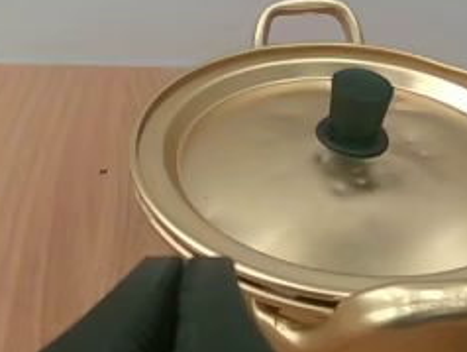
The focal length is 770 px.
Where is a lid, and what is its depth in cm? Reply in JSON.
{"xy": [405, 170], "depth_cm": 27.7}
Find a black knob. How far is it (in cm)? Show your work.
Pixel: (362, 93)
Opposite edges: (350, 155), (359, 69)
Size in pixels = √((359 − 350)² + (155 − 69)²) = 86 px
Real size ≈ 3.2 cm
Distance = focal length × real size ÷ size in pixels = 770 × 3.2 ÷ 86 = 28.7 cm
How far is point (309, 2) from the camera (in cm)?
37.2
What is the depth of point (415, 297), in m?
0.198
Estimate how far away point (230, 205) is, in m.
0.261
